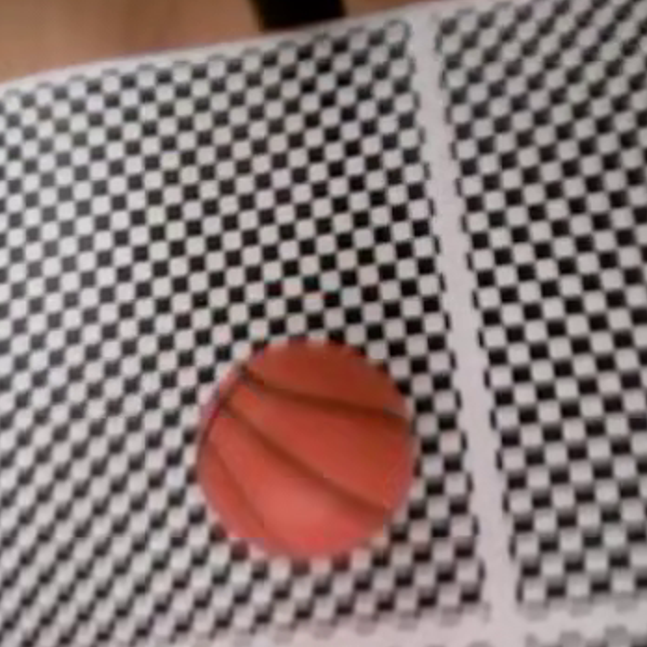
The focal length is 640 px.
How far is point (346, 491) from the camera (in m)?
0.153
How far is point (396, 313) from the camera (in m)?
0.213
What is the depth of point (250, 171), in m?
0.227
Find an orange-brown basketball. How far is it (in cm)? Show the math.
Pixel: (305, 448)
Edge pixels: (198, 449), (413, 449)
Size in pixels = 413 − 198 = 215 px
Physical size ≈ 5.4 cm
Depth = focal length × physical size / size in pixels = 640 × 5.4 / 215 = 16.1 cm
